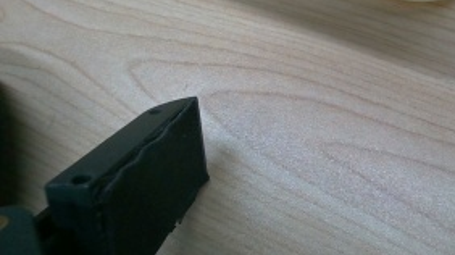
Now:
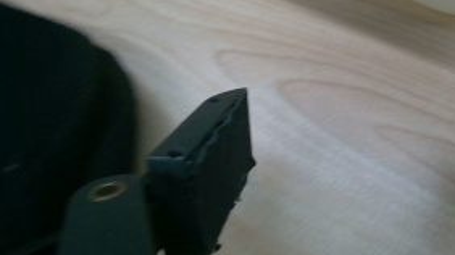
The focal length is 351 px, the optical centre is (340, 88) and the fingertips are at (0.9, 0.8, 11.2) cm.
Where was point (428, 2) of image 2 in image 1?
out of view
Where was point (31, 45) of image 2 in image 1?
out of view
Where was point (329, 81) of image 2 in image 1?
[265, 91]
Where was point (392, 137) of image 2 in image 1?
[344, 157]
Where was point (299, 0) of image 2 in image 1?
out of view
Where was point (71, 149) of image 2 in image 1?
out of view
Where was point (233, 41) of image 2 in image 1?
[150, 48]
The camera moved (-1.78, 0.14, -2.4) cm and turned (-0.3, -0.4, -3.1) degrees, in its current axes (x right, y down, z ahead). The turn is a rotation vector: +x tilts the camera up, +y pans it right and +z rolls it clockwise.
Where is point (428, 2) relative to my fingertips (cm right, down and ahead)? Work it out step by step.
Match in image 1: out of view, so can't triangulate
Depth by eye ≈ 14.0 cm
Right of the camera = (x - centre x) * depth / focal length = (428 - 340) * 14.0 / 351 = 3.5 cm
Down from the camera = (y - centre y) * depth / focal length = (2 - 88) * 14.0 / 351 = -3.4 cm
Offset = (right, down, depth) - fingertips = (3.5, -3.4, 14.0) - (0.9, 0.8, 11.2) = (2.6, -4.2, 2.8) cm
Between the fingers? no
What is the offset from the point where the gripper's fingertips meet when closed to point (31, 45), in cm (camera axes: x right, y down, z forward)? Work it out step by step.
Match in image 1: out of view, so can't triangulate
Depth by eye ≈ 12.8 cm
Right of the camera = (x - centre x) * depth / focal length = (31 - 340) * 12.8 / 351 = -11.3 cm
Down from the camera = (y - centre y) * depth / focal length = (45 - 88) * 12.8 / 351 = -1.6 cm
Offset = (right, down, depth) - fingertips = (-11.3, -1.6, 12.8) - (0.9, 0.8, 11.2) = (-12.2, -2.4, 1.6) cm
Between the fingers? no
